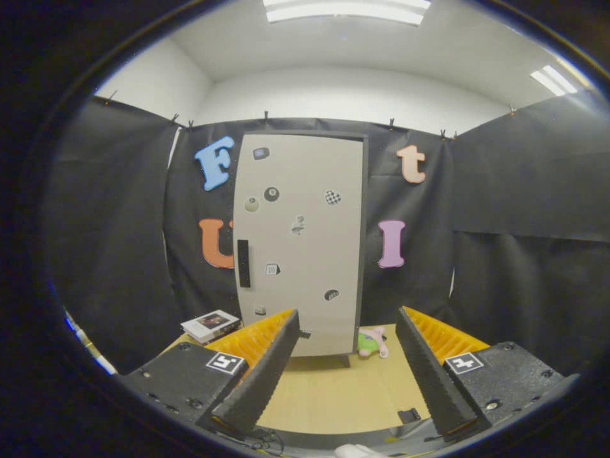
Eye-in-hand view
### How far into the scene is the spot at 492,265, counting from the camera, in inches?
Somewhere near 28.2 inches.

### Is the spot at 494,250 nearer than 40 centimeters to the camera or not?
No.

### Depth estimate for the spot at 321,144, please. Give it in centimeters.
It's roughly 56.1 centimeters from the lens.

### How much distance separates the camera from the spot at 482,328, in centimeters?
The depth is 66.2 centimeters.

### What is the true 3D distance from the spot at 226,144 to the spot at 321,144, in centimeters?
Close to 89.1 centimeters.

